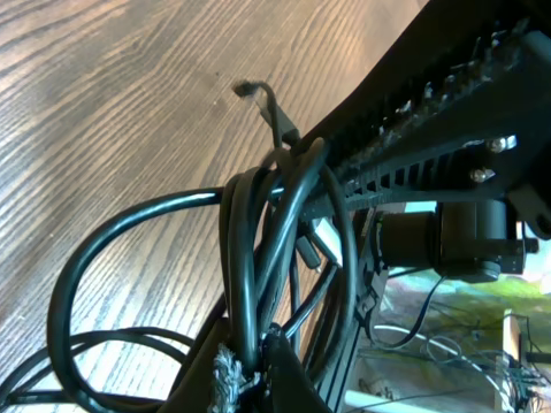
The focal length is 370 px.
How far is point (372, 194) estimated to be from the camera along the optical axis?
0.131 metres

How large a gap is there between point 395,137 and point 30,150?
0.590 ft

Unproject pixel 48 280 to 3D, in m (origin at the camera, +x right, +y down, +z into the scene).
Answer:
(-0.119, 0.039, 0.189)

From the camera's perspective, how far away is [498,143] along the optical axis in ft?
0.367

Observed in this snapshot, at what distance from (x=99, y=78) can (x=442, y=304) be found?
158.6cm

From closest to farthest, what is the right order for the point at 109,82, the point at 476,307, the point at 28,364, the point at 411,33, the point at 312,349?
the point at 411,33 < the point at 28,364 < the point at 109,82 < the point at 312,349 < the point at 476,307

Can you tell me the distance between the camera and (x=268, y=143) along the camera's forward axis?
344 millimetres

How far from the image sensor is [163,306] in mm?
243

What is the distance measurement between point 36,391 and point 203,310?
4.52 inches

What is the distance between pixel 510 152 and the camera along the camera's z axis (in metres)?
0.118

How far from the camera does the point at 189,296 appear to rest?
26.0cm

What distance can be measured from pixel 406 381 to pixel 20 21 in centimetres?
166.2

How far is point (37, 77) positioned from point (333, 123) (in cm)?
16.7

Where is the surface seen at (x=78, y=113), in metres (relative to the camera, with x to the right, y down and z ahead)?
(-0.114, -0.054, 0.209)

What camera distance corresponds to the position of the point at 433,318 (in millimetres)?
1582

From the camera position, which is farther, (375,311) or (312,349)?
(375,311)

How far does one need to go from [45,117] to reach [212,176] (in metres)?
0.121

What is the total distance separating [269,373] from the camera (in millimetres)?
66

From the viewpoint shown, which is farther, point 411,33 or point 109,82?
point 109,82

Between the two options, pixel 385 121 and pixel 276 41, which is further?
pixel 276 41

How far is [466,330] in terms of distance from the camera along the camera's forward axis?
1.424 metres

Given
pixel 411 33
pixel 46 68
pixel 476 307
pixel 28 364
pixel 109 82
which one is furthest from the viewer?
pixel 476 307

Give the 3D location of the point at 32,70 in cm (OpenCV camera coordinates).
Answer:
(-12.9, -7.2, 19.1)
